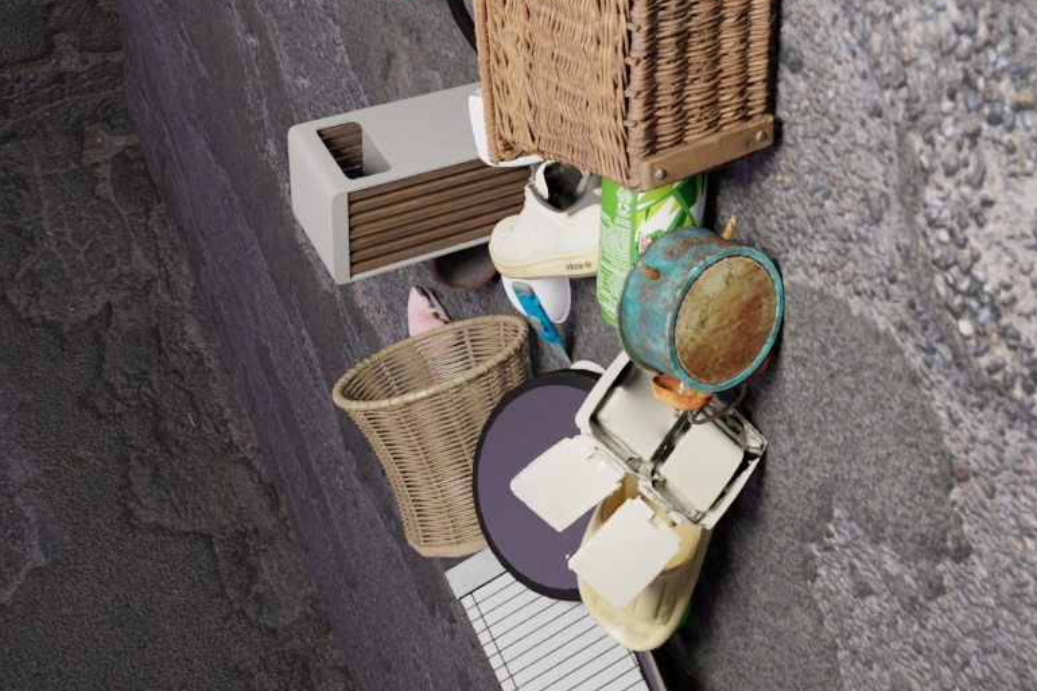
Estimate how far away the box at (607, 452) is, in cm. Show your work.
Edges: (734, 403), (582, 581)
Real size across the view ≈ 18.9 cm
Apparent size = √((734 - 582)² + (581 - 403)²) = 234 px
Focal length ≈ 1240 px
Depth = focal length · real size / apparent size = 1240 · 18.9 / 234 = 100.2 cm
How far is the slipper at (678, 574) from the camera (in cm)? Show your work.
Edges: (697, 525), (615, 641)
Real size across the view ≈ 12.4 cm
Apparent size = √((697 - 615)² + (641 - 525)²) = 142 px
Depth = focal length · real size / apparent size = 1240 · 12.4 / 142 = 108.3 cm
